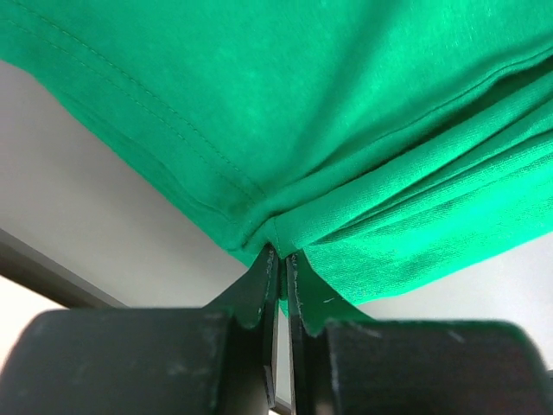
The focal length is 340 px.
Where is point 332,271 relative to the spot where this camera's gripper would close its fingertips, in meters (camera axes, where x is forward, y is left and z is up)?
(0.008, -0.023, -0.010)

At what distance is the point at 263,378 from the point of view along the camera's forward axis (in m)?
0.062

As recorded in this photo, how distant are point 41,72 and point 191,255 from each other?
101 mm

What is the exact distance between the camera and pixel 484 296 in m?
0.186

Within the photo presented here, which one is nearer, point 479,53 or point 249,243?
point 479,53

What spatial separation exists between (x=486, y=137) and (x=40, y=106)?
16.9 centimetres

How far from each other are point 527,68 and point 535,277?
11.7 cm

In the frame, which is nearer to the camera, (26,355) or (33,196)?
(26,355)

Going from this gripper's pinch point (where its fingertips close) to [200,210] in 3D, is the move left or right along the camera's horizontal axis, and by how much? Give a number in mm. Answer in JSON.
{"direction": "left", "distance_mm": 36}

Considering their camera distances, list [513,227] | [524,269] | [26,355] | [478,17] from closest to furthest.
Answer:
[26,355] < [478,17] < [513,227] < [524,269]

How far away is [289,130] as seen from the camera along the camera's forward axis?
0.126m

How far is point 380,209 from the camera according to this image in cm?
13.4

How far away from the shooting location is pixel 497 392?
29mm

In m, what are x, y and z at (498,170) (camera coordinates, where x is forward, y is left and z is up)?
(0.124, -0.081, 0.014)

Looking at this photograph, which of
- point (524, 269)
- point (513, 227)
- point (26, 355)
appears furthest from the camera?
point (524, 269)

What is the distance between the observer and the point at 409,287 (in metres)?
0.166

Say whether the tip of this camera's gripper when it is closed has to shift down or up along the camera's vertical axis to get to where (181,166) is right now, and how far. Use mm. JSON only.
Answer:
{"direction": "up", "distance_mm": 36}

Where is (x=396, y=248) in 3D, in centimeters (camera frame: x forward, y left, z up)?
(15.2, -5.2, -1.8)

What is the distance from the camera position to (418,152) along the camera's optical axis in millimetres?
122

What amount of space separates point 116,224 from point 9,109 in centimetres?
6.4

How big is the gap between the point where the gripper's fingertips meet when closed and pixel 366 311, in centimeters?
8.0

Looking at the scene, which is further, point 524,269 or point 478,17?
point 524,269

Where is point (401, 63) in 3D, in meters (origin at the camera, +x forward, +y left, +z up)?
(0.109, -0.039, 0.047)

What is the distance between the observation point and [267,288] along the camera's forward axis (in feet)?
0.305

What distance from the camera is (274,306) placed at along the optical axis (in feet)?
0.286

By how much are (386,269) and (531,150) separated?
0.075 metres

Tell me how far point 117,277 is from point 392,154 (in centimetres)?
16.0
